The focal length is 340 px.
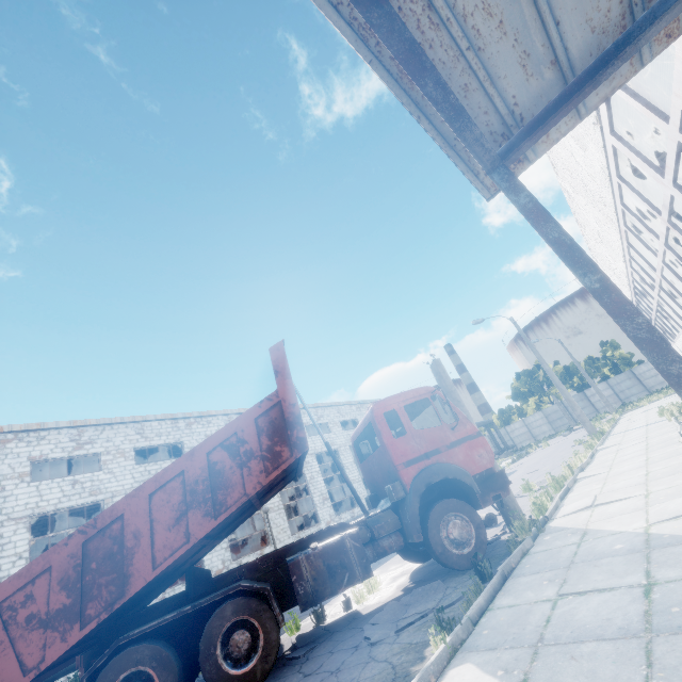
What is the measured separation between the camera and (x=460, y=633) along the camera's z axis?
13.7 ft

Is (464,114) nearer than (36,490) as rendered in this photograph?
Yes

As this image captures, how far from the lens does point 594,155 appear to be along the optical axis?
6.10 m

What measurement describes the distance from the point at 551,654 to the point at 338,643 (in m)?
4.04

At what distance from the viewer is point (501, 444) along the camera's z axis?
5178 cm

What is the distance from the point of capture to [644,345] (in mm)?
1218

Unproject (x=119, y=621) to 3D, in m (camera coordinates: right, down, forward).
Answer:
(-3.85, 4.89, 5.94)

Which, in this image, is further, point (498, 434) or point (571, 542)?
point (498, 434)

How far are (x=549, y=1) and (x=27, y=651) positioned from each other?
8.77 m

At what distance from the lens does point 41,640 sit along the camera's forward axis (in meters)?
5.11

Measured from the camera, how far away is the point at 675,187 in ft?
14.7

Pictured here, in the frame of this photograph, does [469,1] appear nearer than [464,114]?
Yes

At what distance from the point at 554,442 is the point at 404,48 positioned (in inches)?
1598

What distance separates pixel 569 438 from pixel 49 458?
38.1 meters

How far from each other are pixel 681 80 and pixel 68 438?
24335 mm

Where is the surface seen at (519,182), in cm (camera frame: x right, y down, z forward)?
(81, -72, 155)

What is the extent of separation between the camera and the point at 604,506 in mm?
7027

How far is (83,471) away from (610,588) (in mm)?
28734

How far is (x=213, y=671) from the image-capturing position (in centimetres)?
534

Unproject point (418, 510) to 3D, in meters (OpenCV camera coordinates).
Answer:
(1.55, 3.40, 6.83)

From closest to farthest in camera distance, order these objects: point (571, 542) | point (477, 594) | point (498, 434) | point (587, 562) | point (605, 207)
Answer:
1. point (587, 562)
2. point (477, 594)
3. point (571, 542)
4. point (605, 207)
5. point (498, 434)

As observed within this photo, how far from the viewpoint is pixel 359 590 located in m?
7.75

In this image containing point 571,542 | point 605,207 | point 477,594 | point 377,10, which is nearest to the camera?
point 377,10
